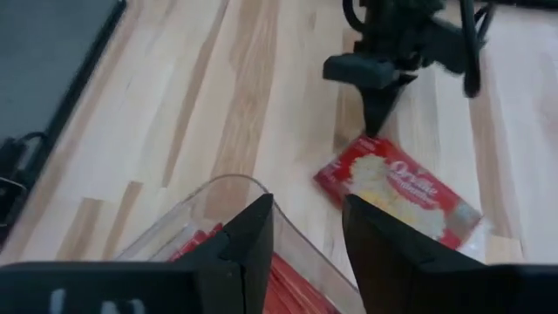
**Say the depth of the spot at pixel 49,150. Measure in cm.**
The spot at pixel 49,150 sits about 31.5 cm away.

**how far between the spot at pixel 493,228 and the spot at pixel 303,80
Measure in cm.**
About 27.5 cm, straight-line.

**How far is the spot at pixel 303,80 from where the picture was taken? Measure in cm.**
The spot at pixel 303,80 sits about 36.2 cm away.

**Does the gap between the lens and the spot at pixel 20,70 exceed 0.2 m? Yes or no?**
Yes.

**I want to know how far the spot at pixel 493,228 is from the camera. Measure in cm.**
Estimated at 30.9 cm.

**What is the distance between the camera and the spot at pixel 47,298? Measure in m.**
It's about 0.035 m away.

